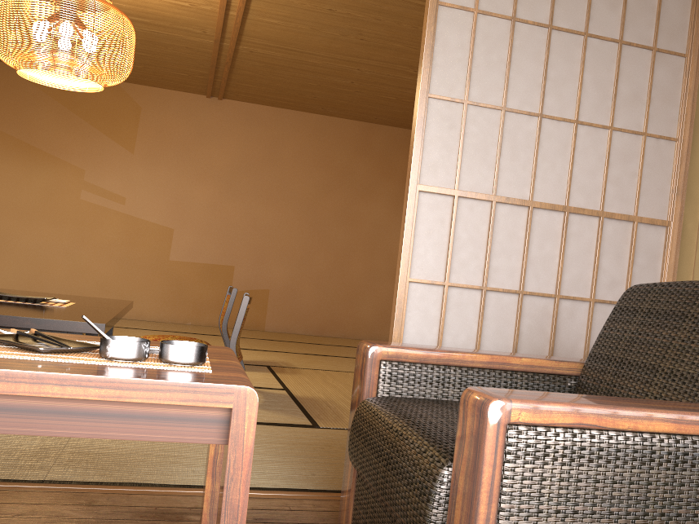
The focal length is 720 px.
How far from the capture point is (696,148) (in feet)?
8.48

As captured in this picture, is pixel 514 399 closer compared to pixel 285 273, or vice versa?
pixel 514 399

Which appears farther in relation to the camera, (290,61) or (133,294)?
(133,294)

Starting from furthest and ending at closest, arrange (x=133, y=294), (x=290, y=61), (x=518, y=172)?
(x=133, y=294)
(x=290, y=61)
(x=518, y=172)

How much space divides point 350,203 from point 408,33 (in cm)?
323

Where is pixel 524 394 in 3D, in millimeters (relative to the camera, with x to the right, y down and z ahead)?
(290, 219, 1182)

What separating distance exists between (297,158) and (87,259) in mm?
2503

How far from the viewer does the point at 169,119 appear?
311 inches

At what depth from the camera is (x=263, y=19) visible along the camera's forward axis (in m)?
5.37

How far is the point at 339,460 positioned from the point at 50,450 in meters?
1.01

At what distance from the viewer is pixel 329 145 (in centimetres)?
828

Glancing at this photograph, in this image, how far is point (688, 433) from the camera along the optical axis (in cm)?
118

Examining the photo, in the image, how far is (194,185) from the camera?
7.95 m

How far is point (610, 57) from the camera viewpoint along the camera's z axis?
12.6ft

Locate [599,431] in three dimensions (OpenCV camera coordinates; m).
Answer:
(0.40, 0.27, 1.15)

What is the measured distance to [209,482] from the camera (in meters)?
1.59

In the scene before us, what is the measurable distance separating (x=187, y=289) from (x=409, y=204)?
19.6 feet

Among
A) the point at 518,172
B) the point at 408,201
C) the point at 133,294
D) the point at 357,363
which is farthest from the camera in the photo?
the point at 133,294

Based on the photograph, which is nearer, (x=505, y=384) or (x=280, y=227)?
(x=505, y=384)

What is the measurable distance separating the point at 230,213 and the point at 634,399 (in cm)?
705

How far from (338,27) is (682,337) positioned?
424 centimetres

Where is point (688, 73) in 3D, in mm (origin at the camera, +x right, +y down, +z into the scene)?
(1181, -655, 2515)

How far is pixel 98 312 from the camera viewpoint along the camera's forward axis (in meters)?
3.96
